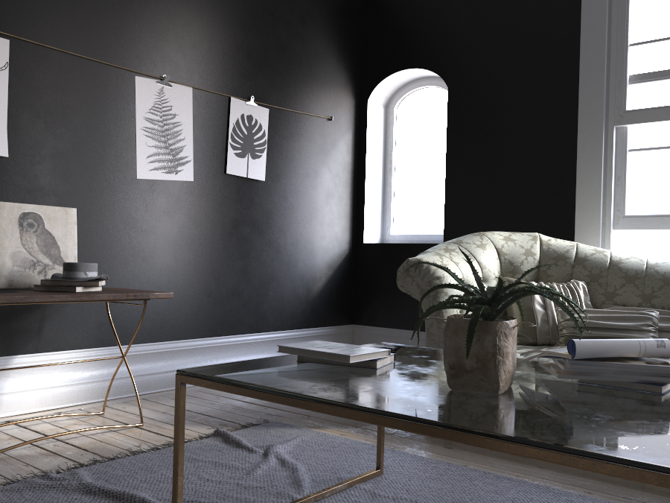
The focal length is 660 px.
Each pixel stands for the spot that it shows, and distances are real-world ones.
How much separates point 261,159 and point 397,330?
1.92 metres

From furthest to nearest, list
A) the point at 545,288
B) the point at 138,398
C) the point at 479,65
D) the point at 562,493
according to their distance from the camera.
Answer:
1. the point at 479,65
2. the point at 138,398
3. the point at 562,493
4. the point at 545,288

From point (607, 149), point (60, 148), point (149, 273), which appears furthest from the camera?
point (607, 149)

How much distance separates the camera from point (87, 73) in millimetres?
3990

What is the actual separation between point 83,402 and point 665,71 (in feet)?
14.1

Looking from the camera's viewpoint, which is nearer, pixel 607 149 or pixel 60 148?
pixel 60 148

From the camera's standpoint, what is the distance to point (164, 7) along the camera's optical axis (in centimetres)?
443

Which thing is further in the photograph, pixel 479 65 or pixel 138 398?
pixel 479 65

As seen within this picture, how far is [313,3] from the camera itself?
5.62 metres

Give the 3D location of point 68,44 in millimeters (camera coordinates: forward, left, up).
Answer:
(3892, 1570, 1220)

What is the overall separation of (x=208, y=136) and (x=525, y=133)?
242 centimetres

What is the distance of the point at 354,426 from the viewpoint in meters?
3.62

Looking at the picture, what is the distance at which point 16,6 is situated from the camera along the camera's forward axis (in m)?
3.65

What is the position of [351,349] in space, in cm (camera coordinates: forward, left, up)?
(212, -5, -32)

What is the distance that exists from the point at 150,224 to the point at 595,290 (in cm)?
286

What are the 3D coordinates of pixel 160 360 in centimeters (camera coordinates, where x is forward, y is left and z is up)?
(440, 117, -73)

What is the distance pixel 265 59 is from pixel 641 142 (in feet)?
9.25

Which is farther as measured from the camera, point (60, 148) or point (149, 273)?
point (149, 273)

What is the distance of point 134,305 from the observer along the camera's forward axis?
4.26 meters

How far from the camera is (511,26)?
17.2ft

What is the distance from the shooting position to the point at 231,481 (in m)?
2.61

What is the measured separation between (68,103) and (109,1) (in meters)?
0.74

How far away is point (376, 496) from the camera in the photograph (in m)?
2.52
